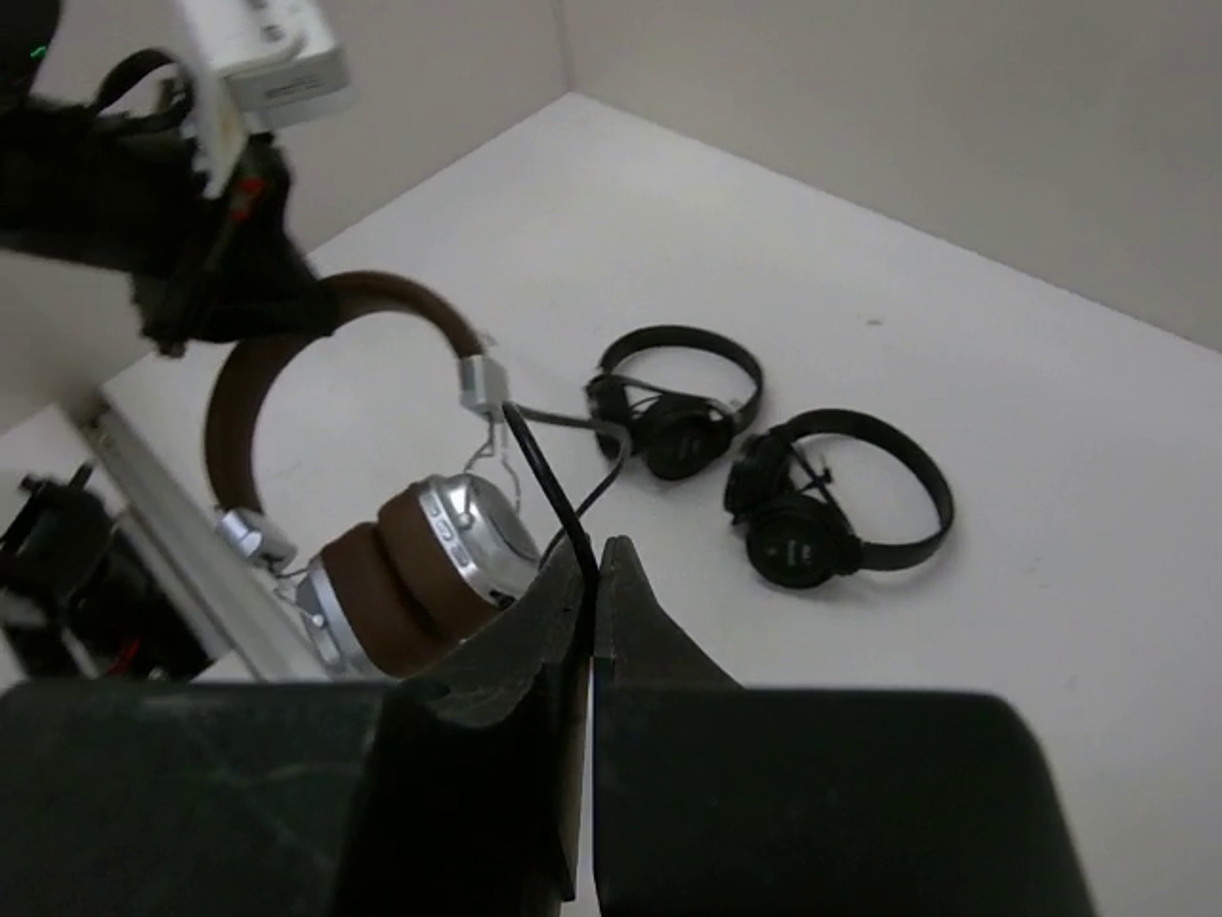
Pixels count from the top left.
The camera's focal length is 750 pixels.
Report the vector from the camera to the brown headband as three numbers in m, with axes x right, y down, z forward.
(-0.193, -0.044, 0.384)
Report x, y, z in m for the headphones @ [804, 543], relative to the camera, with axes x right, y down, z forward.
(0.123, 0.063, 0.523)
